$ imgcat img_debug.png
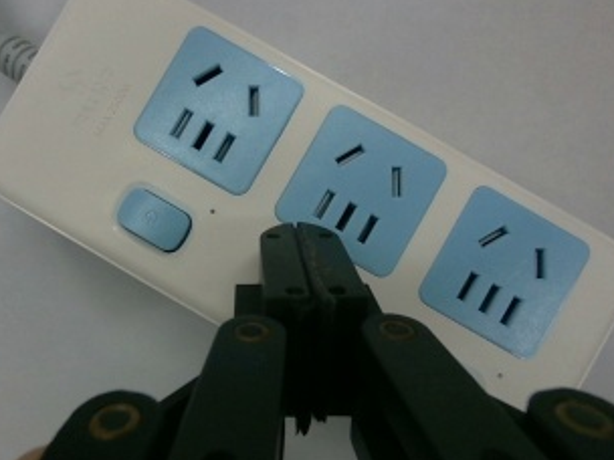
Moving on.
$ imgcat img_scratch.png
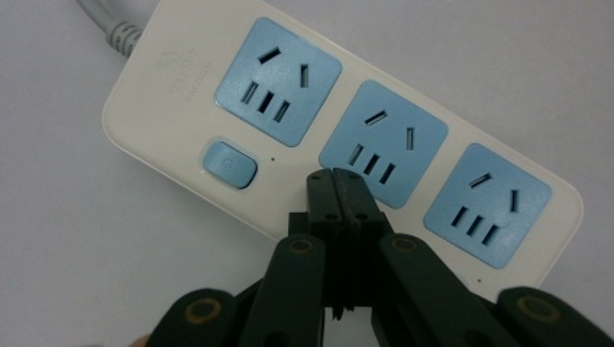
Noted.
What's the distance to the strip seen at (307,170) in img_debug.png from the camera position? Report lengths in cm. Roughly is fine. 12 cm from the camera.
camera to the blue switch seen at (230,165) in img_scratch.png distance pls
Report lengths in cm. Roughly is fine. 11 cm or so.
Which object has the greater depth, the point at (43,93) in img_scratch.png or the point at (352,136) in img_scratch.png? The point at (43,93) in img_scratch.png is deeper.
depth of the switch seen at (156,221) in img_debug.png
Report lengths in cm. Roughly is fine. 11 cm from the camera.
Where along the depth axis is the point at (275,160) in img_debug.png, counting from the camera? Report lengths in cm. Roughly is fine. The point at (275,160) in img_debug.png sits about 12 cm away.
